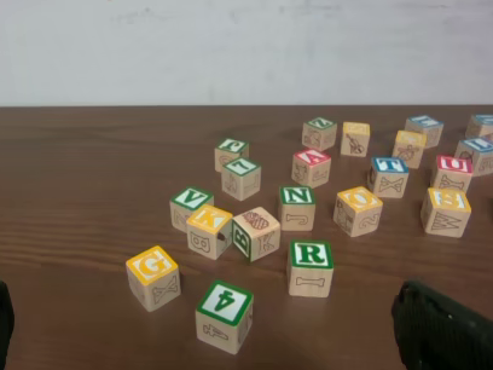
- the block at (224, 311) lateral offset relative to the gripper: 1.7 centimeters to the right
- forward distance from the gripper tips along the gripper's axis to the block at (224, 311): 11.7 centimeters
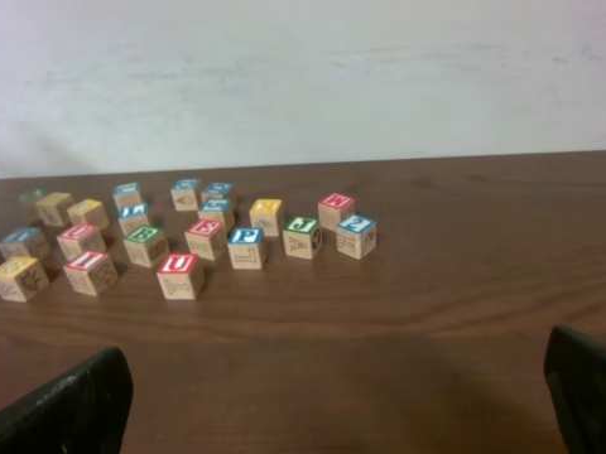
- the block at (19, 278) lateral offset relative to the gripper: 28.4 centimeters to the left
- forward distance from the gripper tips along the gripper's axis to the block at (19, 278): 24.7 centimeters
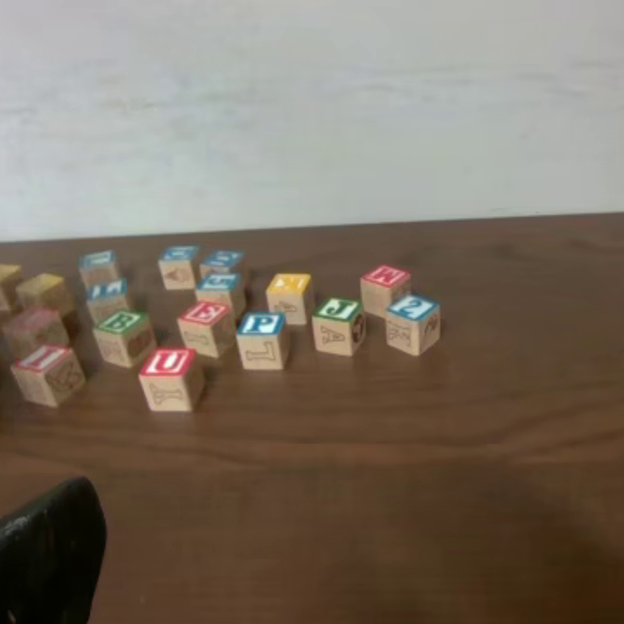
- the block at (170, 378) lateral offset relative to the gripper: 12.9 centimeters to the left
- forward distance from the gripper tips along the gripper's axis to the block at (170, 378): 23.5 centimeters
